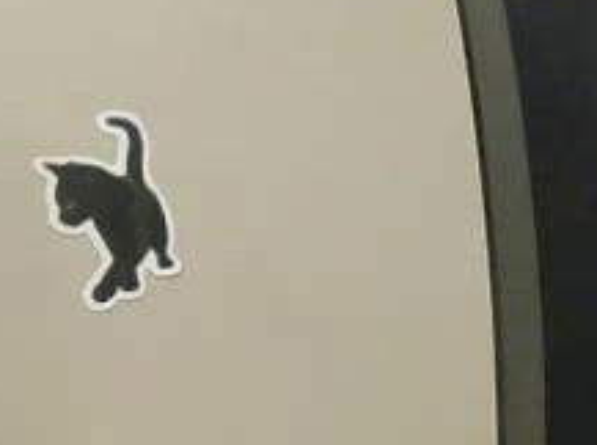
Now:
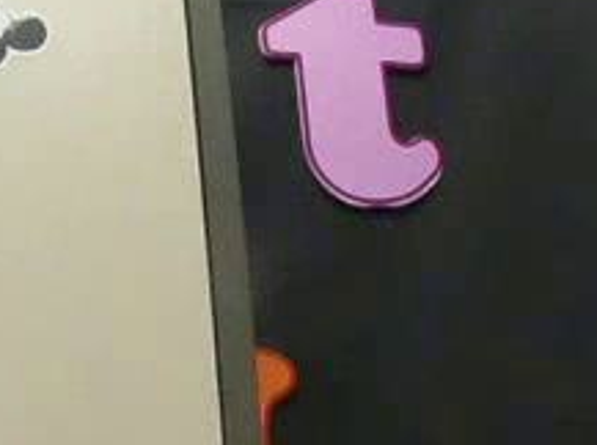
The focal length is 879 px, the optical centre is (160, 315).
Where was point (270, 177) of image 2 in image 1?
out of view
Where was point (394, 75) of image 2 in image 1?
out of view
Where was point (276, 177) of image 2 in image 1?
out of view
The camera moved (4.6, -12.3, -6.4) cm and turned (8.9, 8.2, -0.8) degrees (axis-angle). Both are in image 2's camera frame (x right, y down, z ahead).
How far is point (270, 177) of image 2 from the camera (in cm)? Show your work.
Match in image 1: out of view, so can't triangulate
Depth ≈ 94.7 cm
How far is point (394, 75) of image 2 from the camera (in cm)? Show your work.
Match in image 1: out of view, so can't triangulate
Depth ≈ 98.0 cm
